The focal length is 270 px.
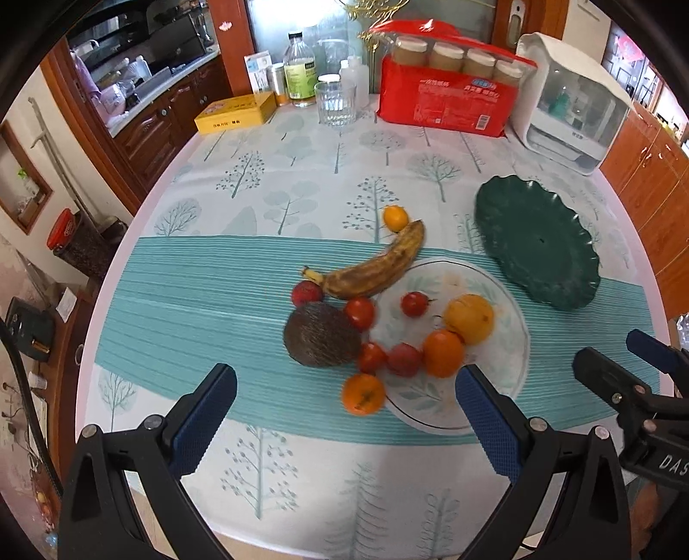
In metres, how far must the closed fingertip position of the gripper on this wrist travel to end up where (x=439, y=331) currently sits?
0.14

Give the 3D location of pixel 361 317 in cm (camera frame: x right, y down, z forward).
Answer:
(1.8, 2.5, 25.8)

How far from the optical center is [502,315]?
274 millimetres

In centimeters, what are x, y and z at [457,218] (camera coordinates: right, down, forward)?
(16.1, -10.4, 34.0)

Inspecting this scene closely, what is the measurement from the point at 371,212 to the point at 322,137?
219mm

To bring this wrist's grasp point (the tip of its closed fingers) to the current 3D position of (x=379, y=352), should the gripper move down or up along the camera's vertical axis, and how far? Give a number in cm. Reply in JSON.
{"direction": "down", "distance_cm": 2.2}

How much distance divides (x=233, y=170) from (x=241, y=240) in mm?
173

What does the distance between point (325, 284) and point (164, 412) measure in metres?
0.25

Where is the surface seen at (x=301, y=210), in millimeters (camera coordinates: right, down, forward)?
(-58, -113, 353)

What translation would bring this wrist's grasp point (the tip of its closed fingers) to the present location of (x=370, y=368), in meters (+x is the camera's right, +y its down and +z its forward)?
(0.025, 0.037, 0.109)

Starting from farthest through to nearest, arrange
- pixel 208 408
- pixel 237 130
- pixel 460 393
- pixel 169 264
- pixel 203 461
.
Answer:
pixel 237 130, pixel 169 264, pixel 203 461, pixel 460 393, pixel 208 408

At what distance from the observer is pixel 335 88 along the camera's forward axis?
454mm

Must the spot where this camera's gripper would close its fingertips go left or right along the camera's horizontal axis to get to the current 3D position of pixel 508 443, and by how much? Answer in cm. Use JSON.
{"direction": "right", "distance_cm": 5.3}

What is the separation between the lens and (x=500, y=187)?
1.127ft

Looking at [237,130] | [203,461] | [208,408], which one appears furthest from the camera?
[237,130]

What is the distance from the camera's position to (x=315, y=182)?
37.8cm

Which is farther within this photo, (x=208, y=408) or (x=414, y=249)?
(x=414, y=249)

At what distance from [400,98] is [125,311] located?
1.942 feet

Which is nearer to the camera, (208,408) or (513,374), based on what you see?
(208,408)

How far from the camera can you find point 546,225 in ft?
1.06

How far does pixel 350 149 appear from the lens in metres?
0.42

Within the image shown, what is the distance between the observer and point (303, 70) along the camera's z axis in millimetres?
425

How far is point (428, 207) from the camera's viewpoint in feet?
1.14

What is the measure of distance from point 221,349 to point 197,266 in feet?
0.41

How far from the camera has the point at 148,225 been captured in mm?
369

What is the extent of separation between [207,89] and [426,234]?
6.474ft

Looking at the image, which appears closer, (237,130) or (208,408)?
(208,408)
